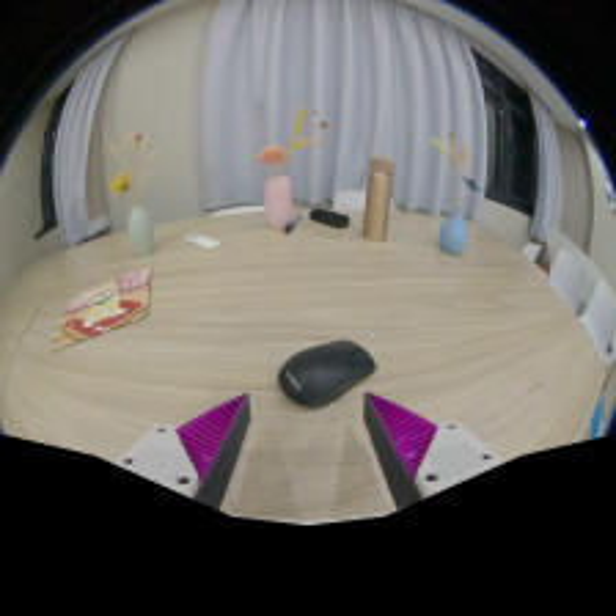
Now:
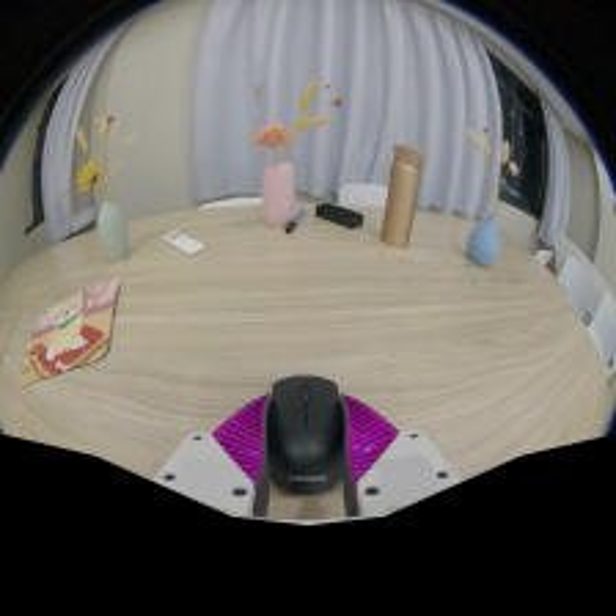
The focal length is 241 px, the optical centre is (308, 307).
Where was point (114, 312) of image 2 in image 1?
[149, 289]
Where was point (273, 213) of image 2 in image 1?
[275, 217]
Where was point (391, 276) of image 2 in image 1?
[367, 261]
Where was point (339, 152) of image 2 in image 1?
[333, 163]
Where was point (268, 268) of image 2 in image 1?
[271, 257]
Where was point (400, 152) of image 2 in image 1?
[374, 164]
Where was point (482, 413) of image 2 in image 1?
[434, 351]
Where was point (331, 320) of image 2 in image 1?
[316, 288]
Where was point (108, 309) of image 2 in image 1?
[144, 287]
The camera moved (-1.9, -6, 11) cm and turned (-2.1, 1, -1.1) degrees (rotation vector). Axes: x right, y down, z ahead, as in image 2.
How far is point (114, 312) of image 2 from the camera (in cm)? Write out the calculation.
Match in image 1: (149, 289)
Lens distortion: too large to triangulate
Depth by eye ≈ 26.9 cm
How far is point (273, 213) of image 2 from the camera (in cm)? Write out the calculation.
Match in image 1: (275, 217)
Lens distortion: small
With the camera's turn undone = (275, 217) rotated by (2.1, -1, 1.1) degrees = (272, 206)
Shift in y = 206 - 213 = -7 px, too small to triangulate
Depth by eye ≈ 49.0 cm
